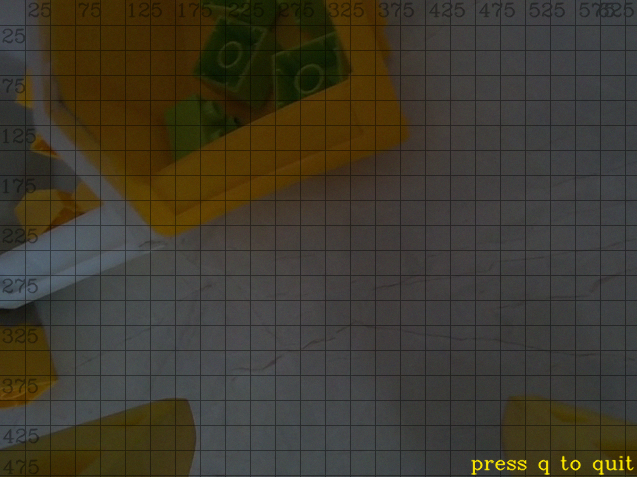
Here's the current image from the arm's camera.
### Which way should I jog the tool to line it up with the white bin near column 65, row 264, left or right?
Left.

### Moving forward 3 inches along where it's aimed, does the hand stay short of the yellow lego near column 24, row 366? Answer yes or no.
Yes.

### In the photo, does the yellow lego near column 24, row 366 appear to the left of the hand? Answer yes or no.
Yes.

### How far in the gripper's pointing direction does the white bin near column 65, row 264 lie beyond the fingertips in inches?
4.6 inches.

